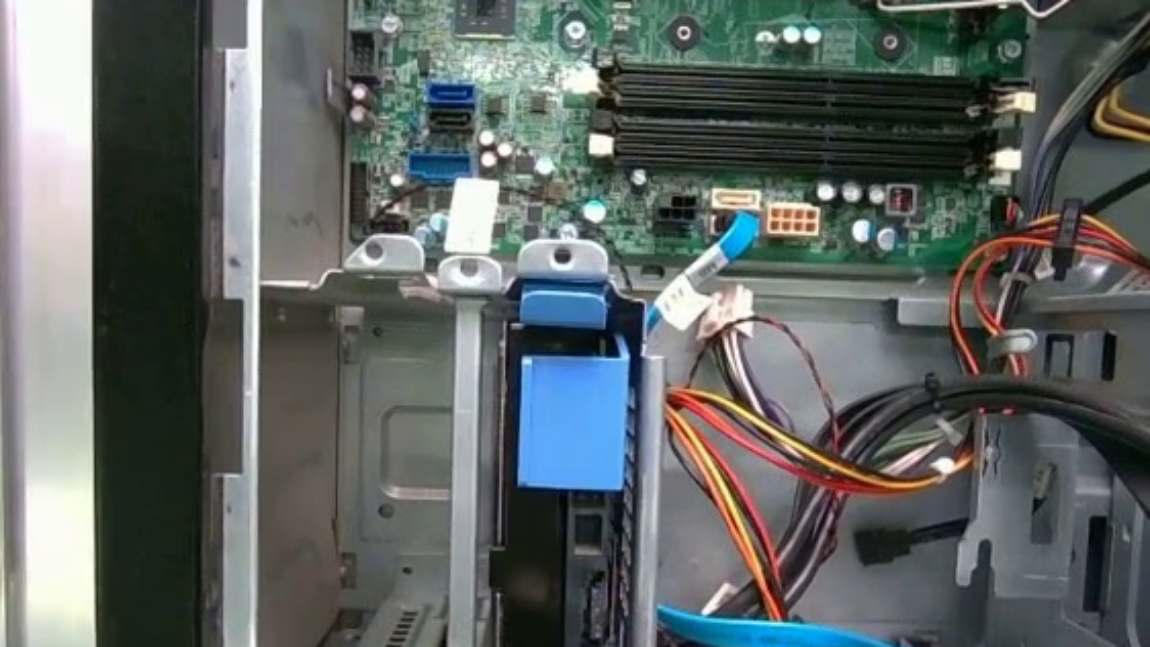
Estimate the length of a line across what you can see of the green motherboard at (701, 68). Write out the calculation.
True size ≈ 23.9 cm
Edge pixels: (348, 58), (1017, 78)
Size in the image = √((1017 − 348)² + (78 − 58)²) = 669 px
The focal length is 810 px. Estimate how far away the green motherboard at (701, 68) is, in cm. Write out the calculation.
Distance from the camera = focal length × true size / size in the image = 810 × 23.9 / 669 = 28.9 cm
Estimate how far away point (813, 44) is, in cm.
28.5
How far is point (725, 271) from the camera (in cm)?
30.3
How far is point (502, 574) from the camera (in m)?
0.164
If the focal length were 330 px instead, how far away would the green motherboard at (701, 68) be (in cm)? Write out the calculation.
Distance from the camera = focal length × true size / size in the image = 330 × 23.9 / 669 = 11.8 cm
